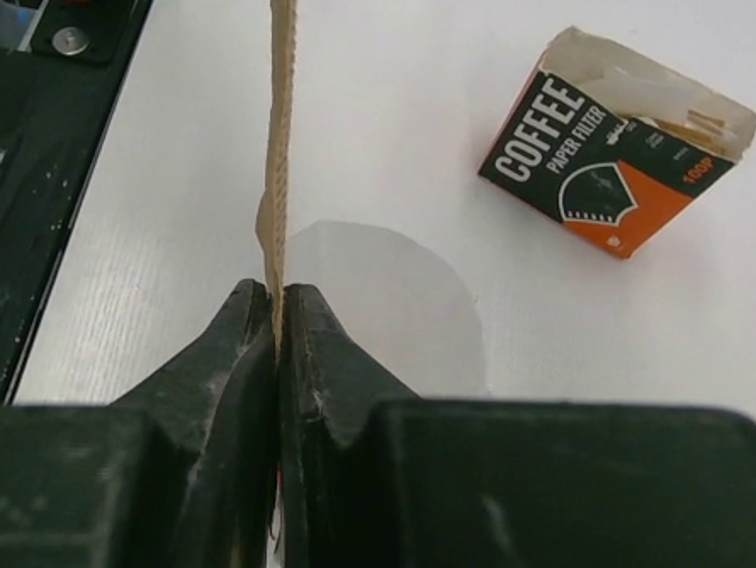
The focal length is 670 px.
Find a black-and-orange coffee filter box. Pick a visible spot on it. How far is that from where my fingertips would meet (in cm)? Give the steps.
Where the fingertips would meet: at (276, 299), depth: about 14.9 cm
Black-and-orange coffee filter box: at (610, 143), depth: about 44.2 cm
Ahead = object depth - fingertip depth = 44.2 - 14.9 = 29.3 cm
Right of the fingertips: about 21.7 cm
Down from the fingertips: about -6.6 cm
Total distance = sqrt(ahead^2 + right^2 + down^2) = sqrt(29.3^2 + 21.7^2 + (-6.6)^2) = 37.1 cm
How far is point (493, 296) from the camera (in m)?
0.49
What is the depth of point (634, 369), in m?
0.48
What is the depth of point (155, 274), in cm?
47.8
